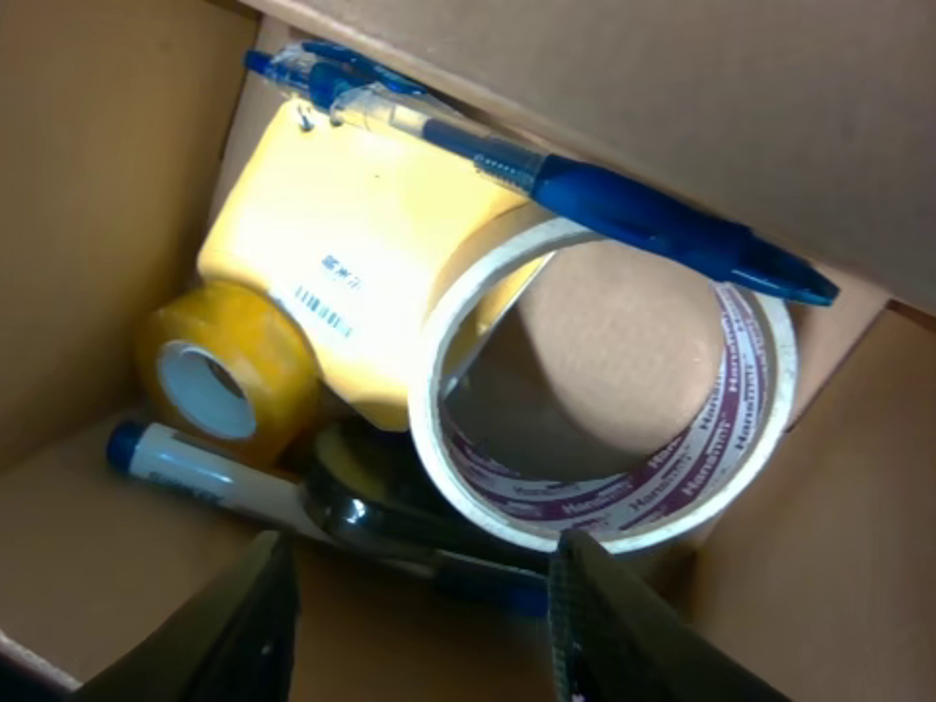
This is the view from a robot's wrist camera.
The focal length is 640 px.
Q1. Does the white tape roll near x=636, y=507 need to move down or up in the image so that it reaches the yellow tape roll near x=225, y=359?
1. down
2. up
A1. 2

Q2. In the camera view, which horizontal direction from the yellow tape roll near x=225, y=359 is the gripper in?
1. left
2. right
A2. 2

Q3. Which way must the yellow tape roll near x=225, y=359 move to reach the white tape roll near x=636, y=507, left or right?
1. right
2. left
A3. 1

